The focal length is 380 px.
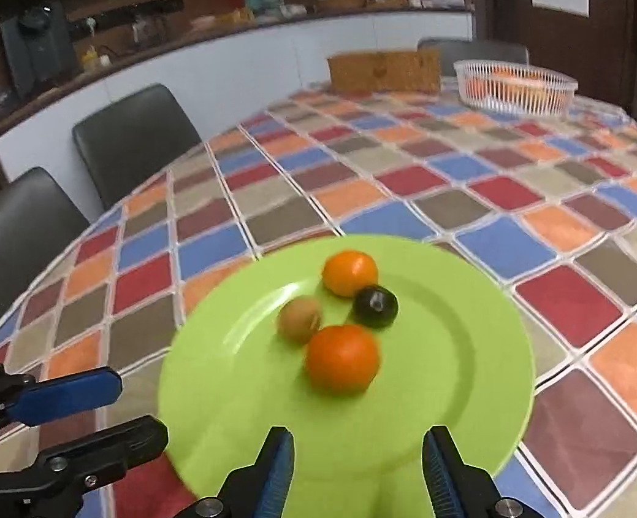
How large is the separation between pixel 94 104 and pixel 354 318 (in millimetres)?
1081

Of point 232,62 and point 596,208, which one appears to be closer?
point 596,208

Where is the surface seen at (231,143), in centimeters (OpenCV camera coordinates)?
(-15.8, -21.3, 65.3)

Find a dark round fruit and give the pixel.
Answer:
(375, 306)

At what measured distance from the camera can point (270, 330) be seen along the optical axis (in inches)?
9.66

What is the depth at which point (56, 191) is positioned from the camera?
2.370 feet

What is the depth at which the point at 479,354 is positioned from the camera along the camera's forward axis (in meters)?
0.192

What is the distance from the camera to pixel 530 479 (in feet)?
0.455

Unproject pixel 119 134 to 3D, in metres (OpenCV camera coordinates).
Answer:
(-0.563, -0.376, 0.934)

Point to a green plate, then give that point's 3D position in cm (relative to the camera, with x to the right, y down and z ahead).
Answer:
(242,403), at (-4.5, 8.1, 20.3)

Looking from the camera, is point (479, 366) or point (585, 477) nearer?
point (585, 477)

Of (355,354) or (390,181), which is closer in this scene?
(355,354)

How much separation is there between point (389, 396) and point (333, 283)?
8.6 cm

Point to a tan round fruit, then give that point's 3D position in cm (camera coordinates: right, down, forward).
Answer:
[298,318], at (-1.2, 3.5, 21.9)

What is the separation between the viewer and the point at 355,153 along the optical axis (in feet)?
1.621

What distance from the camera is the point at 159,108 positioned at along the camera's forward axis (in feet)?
3.393

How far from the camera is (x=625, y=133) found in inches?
21.48

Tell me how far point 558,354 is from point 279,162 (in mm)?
422

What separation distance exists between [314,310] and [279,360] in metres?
0.038

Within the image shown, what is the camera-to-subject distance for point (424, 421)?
0.569ft
